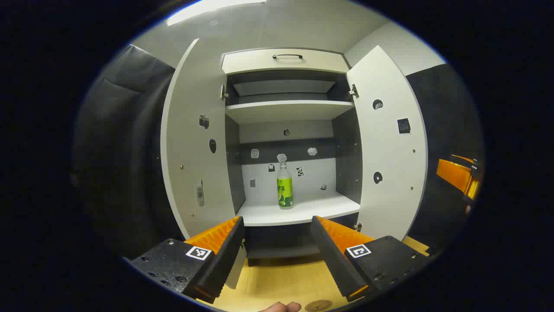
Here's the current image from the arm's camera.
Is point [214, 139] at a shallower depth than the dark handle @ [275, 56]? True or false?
True.
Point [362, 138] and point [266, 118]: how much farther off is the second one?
195 mm.
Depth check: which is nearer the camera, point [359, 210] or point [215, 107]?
Point [215, 107].
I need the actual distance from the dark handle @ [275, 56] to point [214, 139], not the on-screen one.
416 mm.
